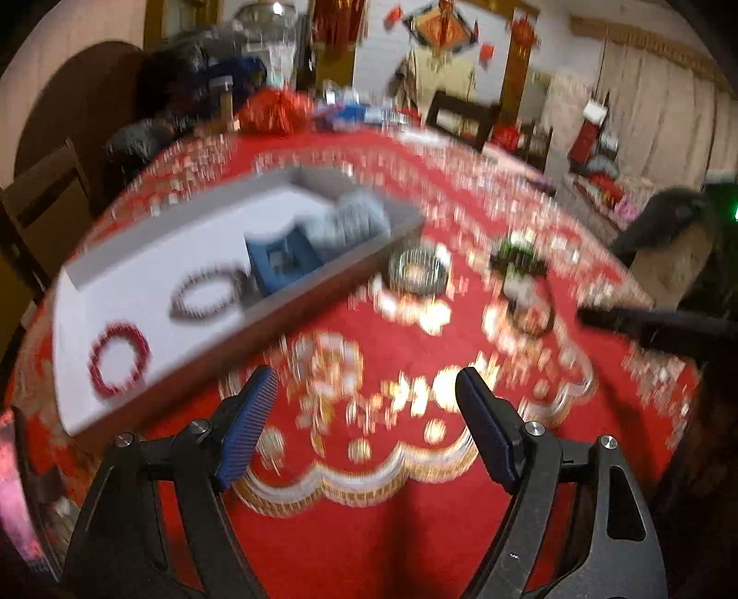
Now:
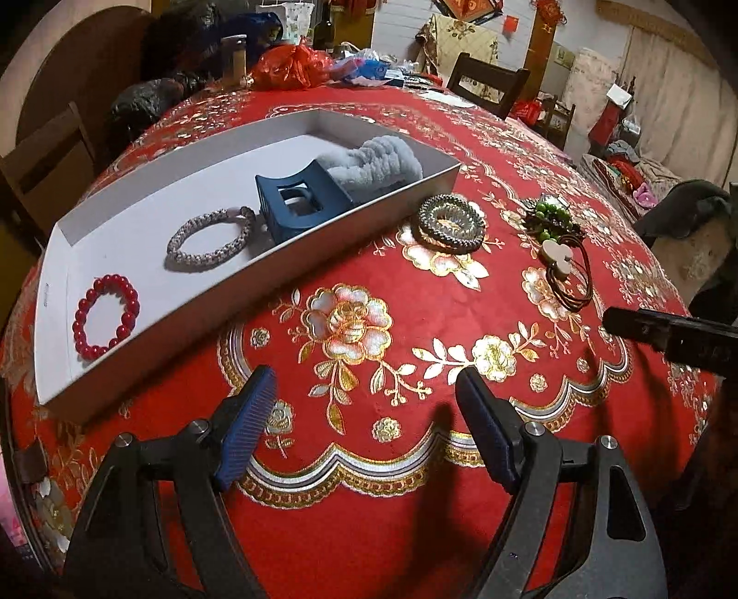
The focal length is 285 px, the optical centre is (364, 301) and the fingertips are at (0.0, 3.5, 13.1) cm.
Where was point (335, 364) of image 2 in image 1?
[316, 400]
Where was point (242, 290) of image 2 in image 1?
[238, 339]
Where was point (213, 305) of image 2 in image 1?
[213, 352]
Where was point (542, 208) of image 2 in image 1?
[505, 249]
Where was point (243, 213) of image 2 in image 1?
[235, 272]
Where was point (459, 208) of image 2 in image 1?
[425, 258]
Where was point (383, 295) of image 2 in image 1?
[356, 339]
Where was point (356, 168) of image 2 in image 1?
[331, 230]
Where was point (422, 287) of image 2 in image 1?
[390, 331]
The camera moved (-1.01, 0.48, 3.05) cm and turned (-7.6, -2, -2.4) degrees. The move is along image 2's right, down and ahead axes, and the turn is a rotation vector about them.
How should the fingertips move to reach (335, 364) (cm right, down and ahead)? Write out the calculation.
Same point in image 1: (316, 400)
Lens distortion: too large to triangulate
Depth: about 13.3 cm
Right of the camera = (x - centre x) * depth / focal length = (335 - 364) * 13.3 / 285 = -1.4 cm
Down from the camera = (y - centre y) * depth / focal length = (364 - 301) * 13.3 / 285 = 2.9 cm
From the fingertips = (right, down, depth) - fingertips = (-1.4, 2.9, 13.3) - (0.0, 3.5, 13.1) = (-1.4, -0.6, 0.2) cm
Between the fingers? yes
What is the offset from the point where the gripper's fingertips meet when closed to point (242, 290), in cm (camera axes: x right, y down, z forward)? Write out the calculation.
Same point in image 1: (238, 339)
Lens distortion: small
Without the rotation = (238, 339) rotated by (7.6, 2, 2.4) degrees = (250, 296)
Shift in x = 250 - 242 = 8 px, too small to triangulate
Depth: about 13.3 cm
Right of the camera: about -6.1 cm
Down from the camera: about -0.6 cm
From the fingertips = (right, down, depth) - fingertips = (-6.1, -0.6, 13.3) - (0.0, 3.5, 13.1) = (-6.1, -4.1, 0.2) cm
Between the fingers? no
